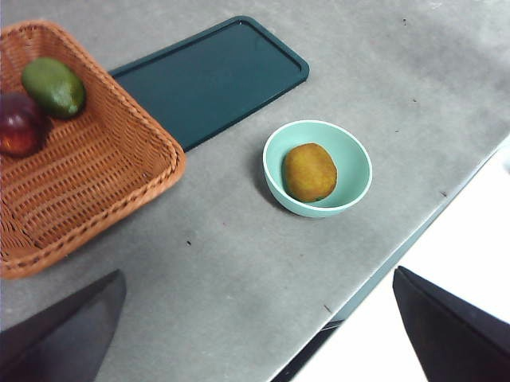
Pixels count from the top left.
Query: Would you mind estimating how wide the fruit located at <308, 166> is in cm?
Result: 6 cm
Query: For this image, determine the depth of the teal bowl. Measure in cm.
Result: 42 cm
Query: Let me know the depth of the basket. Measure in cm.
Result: 41 cm
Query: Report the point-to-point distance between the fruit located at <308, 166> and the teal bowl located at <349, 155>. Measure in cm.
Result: 6 cm
